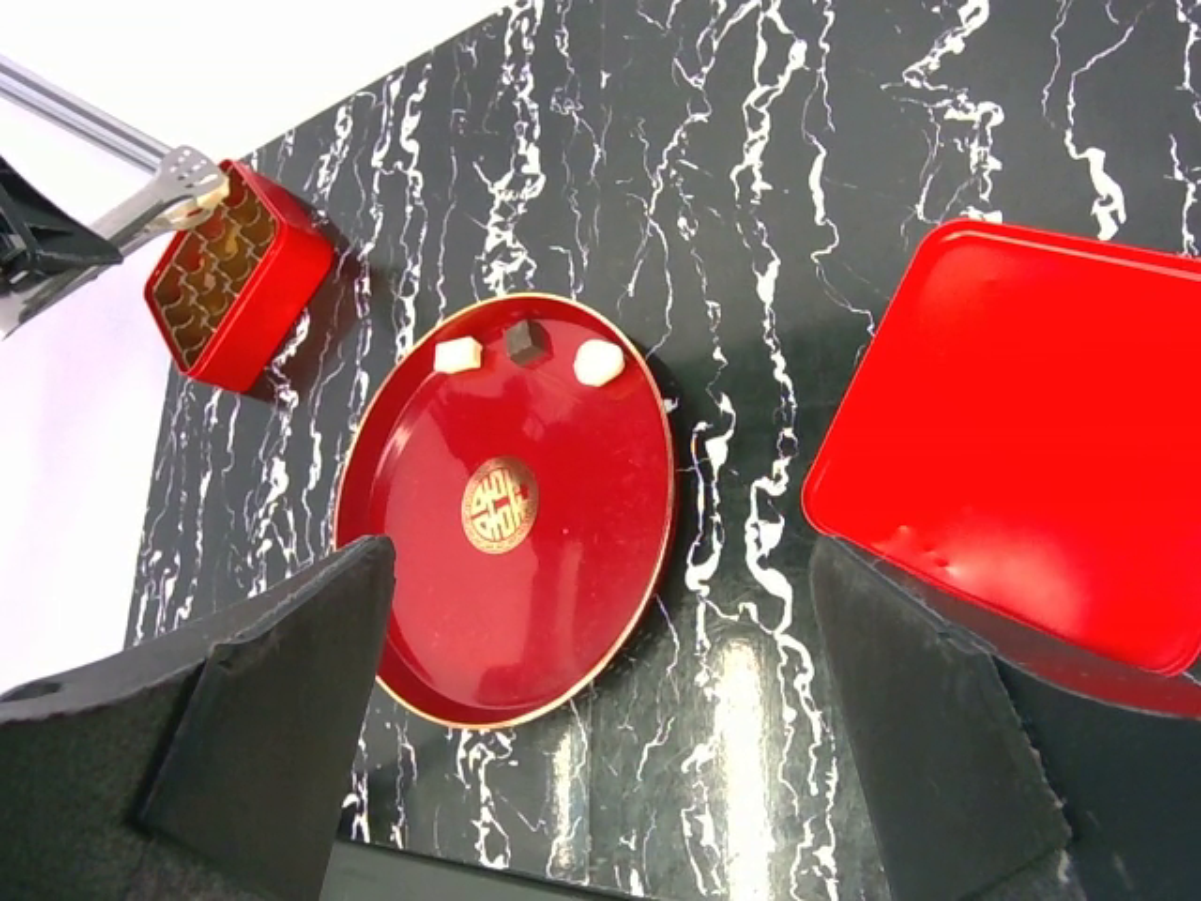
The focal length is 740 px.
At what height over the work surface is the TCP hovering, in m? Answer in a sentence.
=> The tips are 0.278 m up.
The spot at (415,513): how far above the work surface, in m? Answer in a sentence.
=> It's 0.000 m up.
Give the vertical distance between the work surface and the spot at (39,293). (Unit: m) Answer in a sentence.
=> Its height is 0.223 m.
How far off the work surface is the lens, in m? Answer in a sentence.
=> The camera is at 0.404 m.
